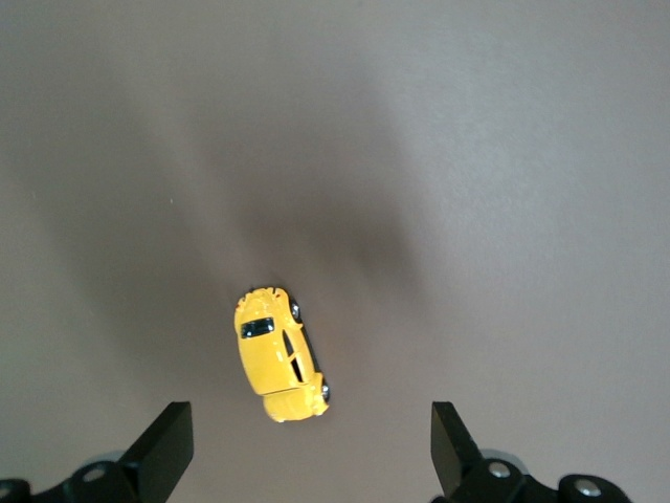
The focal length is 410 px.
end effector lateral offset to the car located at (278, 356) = left 3.0 centimeters
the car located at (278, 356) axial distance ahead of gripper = 11.1 centimeters
